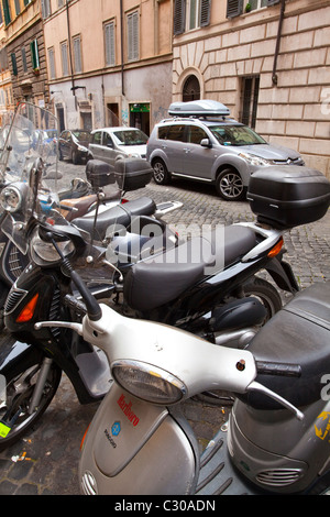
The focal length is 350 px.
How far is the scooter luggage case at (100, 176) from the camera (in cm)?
256.5
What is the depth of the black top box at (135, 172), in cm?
280.9
